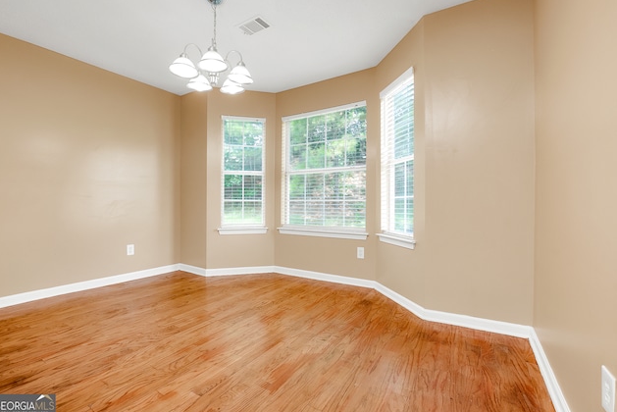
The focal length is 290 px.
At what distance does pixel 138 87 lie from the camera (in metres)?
3.84

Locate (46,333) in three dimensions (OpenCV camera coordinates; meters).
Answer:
(-2.06, 1.00, 2.24)

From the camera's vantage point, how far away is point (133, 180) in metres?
3.82

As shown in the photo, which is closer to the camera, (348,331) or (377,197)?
(348,331)

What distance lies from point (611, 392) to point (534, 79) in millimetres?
2051

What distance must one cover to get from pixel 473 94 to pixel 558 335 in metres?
1.78

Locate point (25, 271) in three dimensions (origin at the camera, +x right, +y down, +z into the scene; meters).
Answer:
(-2.87, 0.66, 2.89)

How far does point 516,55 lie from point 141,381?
3.37 metres

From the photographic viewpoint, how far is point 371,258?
349 centimetres

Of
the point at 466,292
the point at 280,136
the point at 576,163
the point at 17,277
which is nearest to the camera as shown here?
the point at 576,163

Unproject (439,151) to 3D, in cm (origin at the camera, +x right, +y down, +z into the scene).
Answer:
(112, -47, 246)

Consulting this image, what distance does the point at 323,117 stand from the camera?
3.85m

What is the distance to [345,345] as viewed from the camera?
6.81 ft

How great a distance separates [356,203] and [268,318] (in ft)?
5.79

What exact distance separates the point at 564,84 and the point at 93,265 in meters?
4.56

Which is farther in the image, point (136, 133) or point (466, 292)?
point (136, 133)

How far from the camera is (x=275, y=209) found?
4197 mm

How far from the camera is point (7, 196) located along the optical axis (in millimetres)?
2768

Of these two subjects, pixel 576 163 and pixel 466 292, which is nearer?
pixel 576 163

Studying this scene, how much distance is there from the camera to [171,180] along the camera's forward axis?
4242 mm

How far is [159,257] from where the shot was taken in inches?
162

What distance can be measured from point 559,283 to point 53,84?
468 centimetres

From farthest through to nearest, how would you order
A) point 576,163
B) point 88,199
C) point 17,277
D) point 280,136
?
point 280,136
point 88,199
point 17,277
point 576,163
